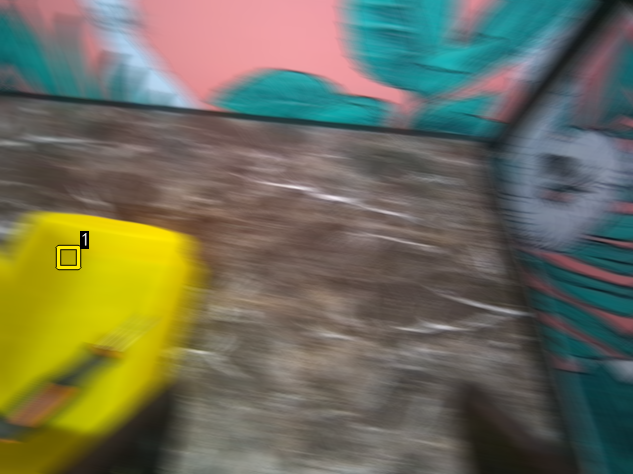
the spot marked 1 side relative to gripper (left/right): left
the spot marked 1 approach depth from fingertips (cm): 22.2
